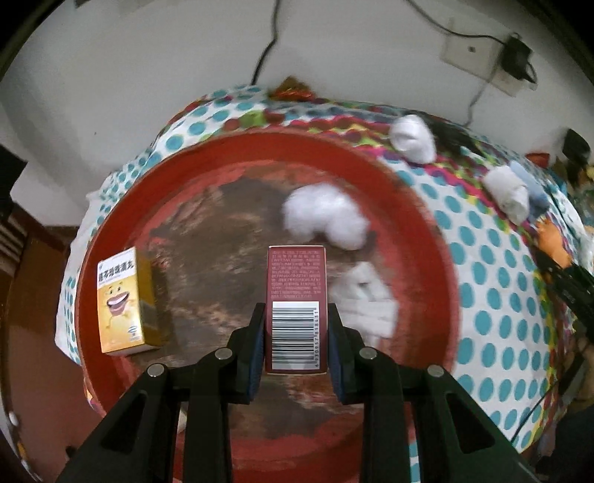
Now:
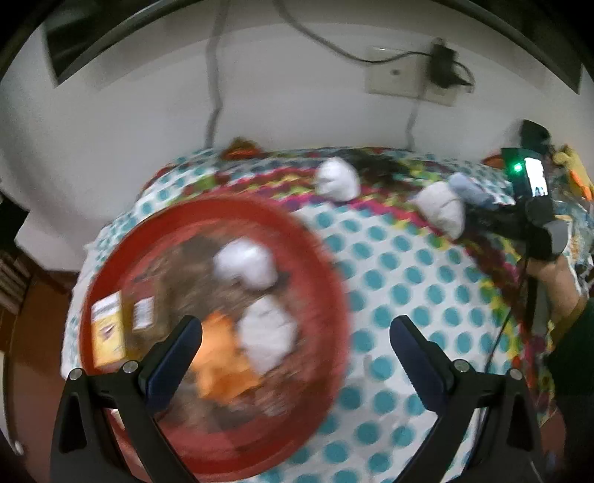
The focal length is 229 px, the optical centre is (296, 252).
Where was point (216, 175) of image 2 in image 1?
[266, 112]
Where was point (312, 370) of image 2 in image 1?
[404, 354]
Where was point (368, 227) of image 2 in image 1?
[444, 196]
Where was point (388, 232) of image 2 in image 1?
[462, 205]
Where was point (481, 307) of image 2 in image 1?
[534, 297]
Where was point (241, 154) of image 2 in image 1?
[294, 95]
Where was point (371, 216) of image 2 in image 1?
[446, 185]
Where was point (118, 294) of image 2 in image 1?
[130, 252]
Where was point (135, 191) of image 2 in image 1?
[152, 133]
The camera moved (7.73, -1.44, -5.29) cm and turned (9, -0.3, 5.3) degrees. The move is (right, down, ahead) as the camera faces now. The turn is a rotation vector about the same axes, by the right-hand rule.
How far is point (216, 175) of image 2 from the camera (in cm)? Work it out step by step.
Match in image 1: (266, 112)
Lens distortion: too large to triangulate
Depth by eye ~ 34.3 cm
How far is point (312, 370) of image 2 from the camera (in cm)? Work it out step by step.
Match in image 1: (404, 354)
Lens distortion: too large to triangulate
Depth by eye ~ 19.0 cm
